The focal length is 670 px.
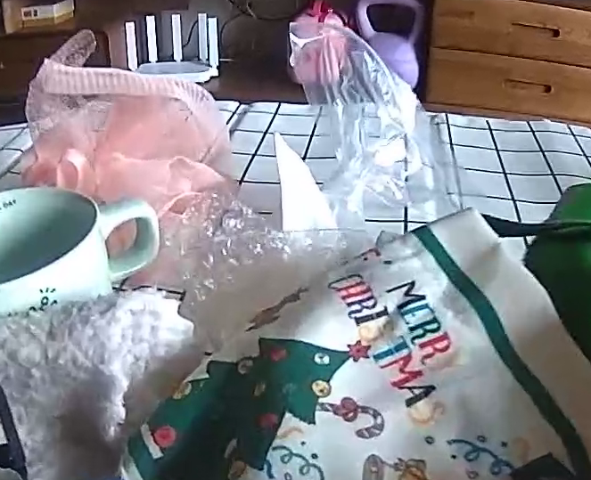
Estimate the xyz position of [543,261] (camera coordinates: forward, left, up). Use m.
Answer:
(0.227, -0.089, -0.006)

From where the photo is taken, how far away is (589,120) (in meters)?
1.536

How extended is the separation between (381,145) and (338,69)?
58mm

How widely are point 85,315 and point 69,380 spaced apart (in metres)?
0.021

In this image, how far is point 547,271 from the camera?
0.733ft

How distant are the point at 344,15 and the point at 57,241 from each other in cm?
147.2

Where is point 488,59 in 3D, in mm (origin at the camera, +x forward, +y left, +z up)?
(1513, -455, 444)

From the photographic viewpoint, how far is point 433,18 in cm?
149.7

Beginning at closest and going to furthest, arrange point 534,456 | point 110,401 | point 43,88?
point 534,456, point 110,401, point 43,88

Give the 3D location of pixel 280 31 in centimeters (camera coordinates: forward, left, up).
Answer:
(179.7, 4.7, 58.5)

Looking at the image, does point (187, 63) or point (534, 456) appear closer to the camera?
point (534, 456)

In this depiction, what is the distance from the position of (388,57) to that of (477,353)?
4.810ft

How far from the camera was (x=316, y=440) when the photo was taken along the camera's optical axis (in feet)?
0.563

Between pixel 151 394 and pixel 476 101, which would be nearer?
pixel 151 394

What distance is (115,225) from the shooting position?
0.256m

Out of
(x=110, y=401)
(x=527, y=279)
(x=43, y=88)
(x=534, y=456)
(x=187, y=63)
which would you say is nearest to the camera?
(x=534, y=456)

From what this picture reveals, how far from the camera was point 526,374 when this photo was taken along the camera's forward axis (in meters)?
0.187

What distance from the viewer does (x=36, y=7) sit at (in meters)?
1.672

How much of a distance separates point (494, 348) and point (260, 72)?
164.8 centimetres

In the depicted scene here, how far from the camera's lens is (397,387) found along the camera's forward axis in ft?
0.606

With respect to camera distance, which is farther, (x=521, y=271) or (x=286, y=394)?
(x=521, y=271)

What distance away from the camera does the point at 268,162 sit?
1.641 ft

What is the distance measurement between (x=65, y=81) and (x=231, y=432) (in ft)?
0.690
